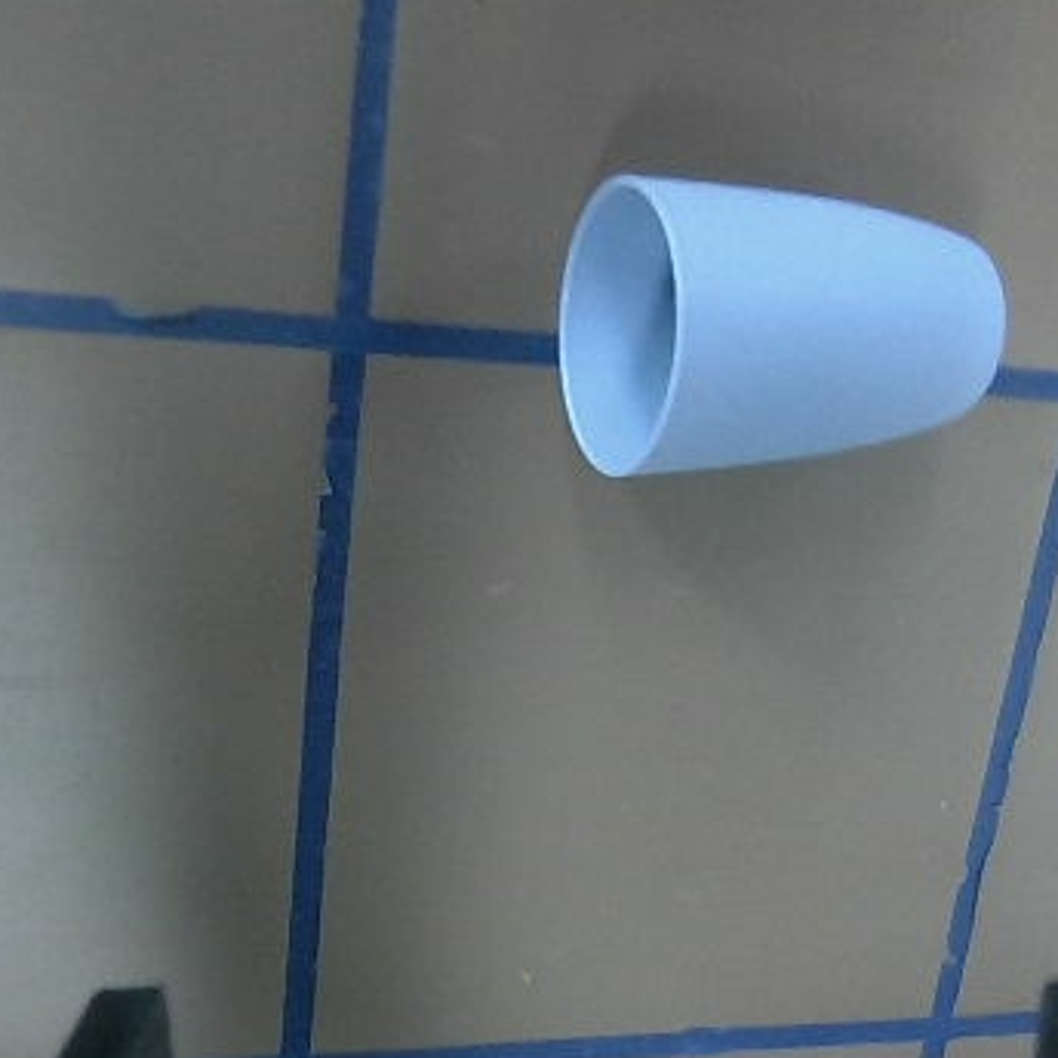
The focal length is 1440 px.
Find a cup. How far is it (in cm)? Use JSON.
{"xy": [742, 321], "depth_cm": 35.2}
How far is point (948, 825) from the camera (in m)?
0.51
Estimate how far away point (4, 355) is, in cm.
38.1
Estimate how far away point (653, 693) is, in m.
0.46
